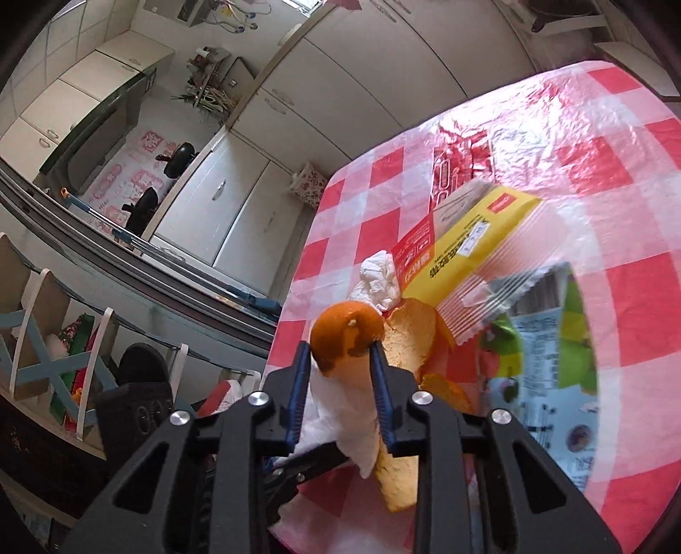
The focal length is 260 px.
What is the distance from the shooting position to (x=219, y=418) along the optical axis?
7.3 centimetres

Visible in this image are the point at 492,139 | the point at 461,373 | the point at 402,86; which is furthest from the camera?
the point at 402,86

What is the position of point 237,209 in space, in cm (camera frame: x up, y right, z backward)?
(39.1, -53.7, -123.0)

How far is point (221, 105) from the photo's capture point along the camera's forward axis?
1381mm

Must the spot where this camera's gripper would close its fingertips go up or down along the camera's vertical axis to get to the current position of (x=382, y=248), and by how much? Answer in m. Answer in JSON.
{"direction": "up", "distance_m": 0.073}

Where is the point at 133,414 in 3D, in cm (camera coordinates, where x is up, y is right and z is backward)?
(-7.0, -11.3, -9.5)

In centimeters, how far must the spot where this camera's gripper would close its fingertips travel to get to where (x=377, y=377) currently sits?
3.3

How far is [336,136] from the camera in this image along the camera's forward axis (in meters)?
1.198

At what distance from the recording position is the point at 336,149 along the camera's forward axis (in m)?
1.280

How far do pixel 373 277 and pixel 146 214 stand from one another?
1.351 meters

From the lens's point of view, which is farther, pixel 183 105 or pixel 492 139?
pixel 183 105

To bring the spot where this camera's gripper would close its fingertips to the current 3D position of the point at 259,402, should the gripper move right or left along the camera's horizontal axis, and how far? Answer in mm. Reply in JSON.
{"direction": "left", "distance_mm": 28}

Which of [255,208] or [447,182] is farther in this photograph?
[255,208]

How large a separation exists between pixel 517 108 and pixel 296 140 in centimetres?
130.6

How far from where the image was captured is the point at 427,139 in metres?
0.275

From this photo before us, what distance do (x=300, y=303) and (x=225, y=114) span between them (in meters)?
1.868

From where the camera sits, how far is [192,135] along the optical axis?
1528 millimetres

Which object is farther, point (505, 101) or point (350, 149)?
point (350, 149)

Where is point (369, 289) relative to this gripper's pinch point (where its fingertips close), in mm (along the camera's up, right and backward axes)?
(33, 23, -95)

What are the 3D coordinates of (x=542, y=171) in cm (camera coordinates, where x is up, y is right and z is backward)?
(9.0, 15.7, -14.6)

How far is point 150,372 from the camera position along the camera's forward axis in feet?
1.195

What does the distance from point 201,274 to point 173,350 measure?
0.355m

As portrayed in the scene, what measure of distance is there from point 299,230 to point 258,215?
0.871 ft

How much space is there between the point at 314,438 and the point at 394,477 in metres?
0.052

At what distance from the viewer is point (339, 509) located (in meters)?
0.143

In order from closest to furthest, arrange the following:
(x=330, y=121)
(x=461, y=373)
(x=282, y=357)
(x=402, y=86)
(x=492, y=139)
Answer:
(x=461, y=373) → (x=492, y=139) → (x=282, y=357) → (x=402, y=86) → (x=330, y=121)

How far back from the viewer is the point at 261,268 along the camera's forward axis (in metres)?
1.288
